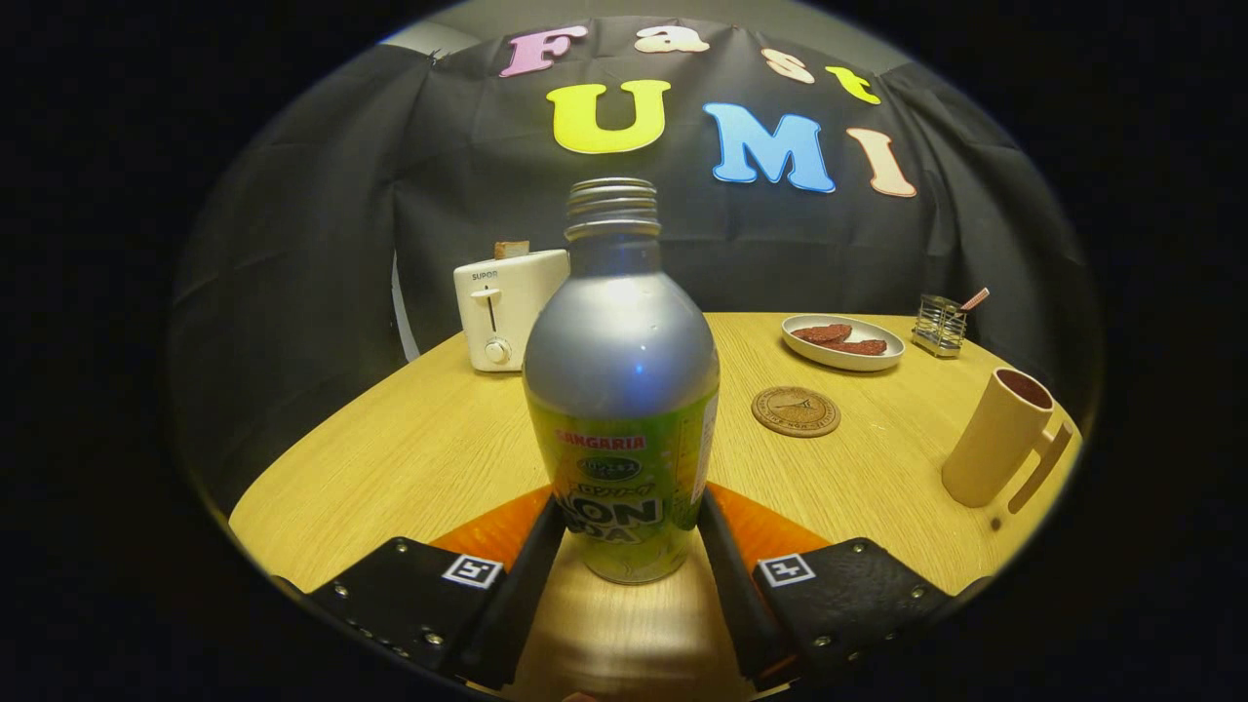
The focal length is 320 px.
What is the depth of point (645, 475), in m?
0.091
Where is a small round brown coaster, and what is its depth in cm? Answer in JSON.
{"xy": [795, 410], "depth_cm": 26.9}
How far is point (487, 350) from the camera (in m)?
0.366
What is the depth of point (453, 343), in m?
0.543
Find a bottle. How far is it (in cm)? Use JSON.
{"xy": [621, 359], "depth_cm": 8.0}
